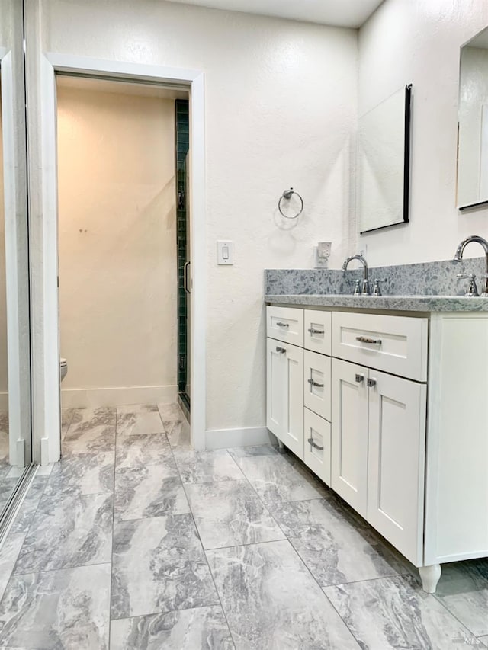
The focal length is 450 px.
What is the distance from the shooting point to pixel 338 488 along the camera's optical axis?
1.68m

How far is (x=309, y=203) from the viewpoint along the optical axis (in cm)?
260

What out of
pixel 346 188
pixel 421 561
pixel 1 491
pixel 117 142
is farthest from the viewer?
pixel 117 142

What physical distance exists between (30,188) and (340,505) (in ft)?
6.63

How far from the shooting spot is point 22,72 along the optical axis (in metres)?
2.12

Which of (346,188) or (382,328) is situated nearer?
(382,328)

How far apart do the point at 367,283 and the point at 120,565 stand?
69.2 inches

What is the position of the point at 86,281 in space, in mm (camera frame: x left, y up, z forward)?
(1230, 339, 3527)

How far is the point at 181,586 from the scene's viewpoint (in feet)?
4.22

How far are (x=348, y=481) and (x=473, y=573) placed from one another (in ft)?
1.46

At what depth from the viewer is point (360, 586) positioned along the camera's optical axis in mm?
1285

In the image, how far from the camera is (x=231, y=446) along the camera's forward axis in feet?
8.30

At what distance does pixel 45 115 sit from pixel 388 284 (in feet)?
6.24

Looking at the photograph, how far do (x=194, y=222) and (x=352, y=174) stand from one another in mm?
981

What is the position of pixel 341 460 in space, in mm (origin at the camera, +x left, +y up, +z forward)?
(-360, -499, 1661)

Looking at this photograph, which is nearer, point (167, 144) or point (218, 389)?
point (218, 389)

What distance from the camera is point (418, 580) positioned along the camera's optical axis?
1.32 m

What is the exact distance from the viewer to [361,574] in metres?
1.34

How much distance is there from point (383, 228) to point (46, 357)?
1.84 metres

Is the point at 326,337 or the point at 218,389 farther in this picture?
the point at 218,389

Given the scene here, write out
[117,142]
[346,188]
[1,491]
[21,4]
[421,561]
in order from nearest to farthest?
[421,561], [1,491], [21,4], [346,188], [117,142]

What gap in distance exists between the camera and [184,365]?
356cm

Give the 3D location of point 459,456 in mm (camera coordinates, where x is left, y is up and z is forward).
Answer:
(-586, -357, 1229)
